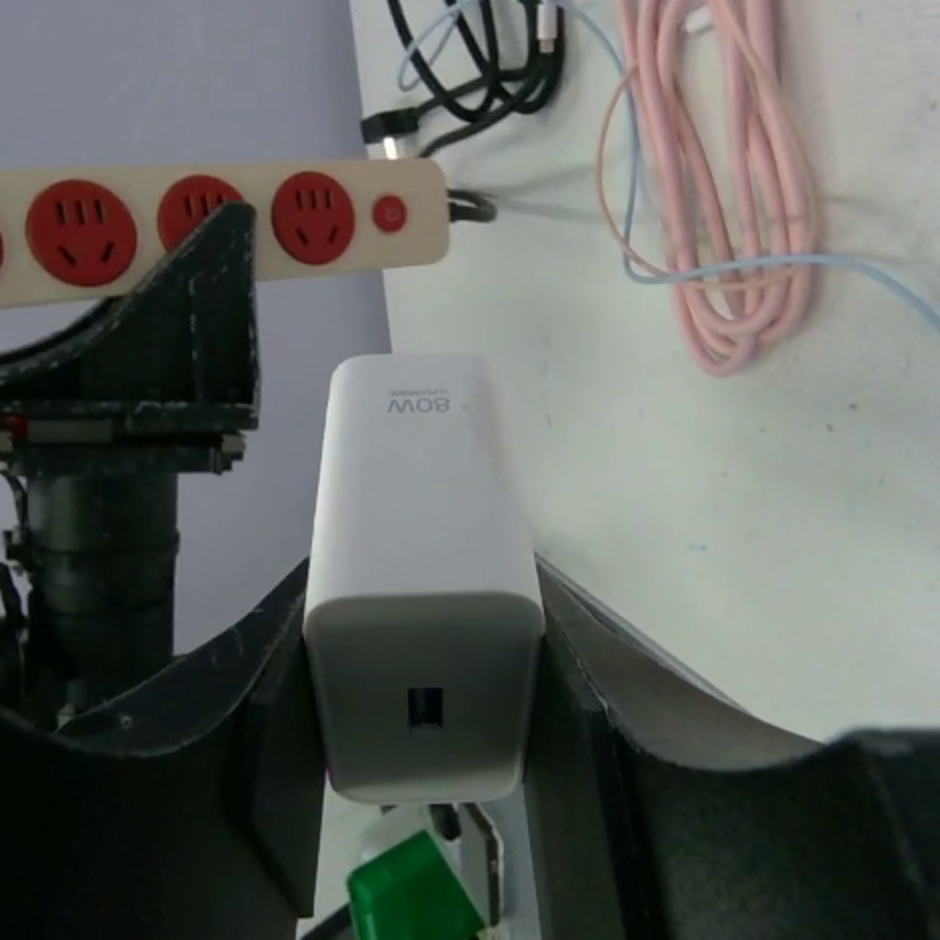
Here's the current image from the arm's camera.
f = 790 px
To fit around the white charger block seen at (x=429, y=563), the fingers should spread 3.0 centimetres.
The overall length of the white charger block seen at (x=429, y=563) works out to 7.5 centimetres.
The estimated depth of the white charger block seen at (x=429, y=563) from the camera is 10.3 centimetres.
